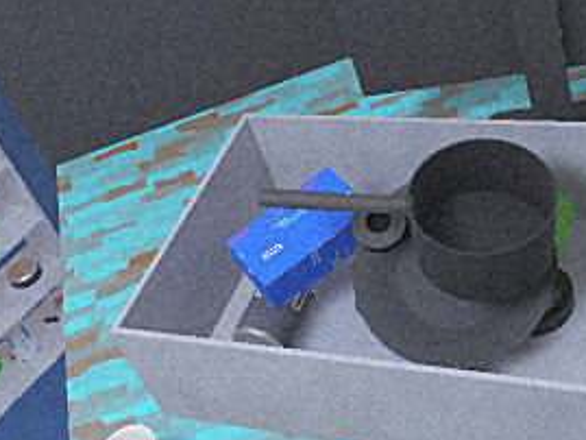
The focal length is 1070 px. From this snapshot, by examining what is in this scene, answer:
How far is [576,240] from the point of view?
4.576ft

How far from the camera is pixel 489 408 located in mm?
1110

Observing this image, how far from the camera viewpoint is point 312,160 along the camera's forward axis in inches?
60.62

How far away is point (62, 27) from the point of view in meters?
1.734

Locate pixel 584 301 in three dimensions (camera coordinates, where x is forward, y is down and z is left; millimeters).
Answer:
(1318, 102, -365)

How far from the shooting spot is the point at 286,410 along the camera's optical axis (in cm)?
127.7

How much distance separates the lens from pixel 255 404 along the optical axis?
1.293 metres

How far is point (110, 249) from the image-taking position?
1.686 meters

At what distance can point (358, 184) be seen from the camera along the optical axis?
60.60 inches

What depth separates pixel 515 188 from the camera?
4.228ft
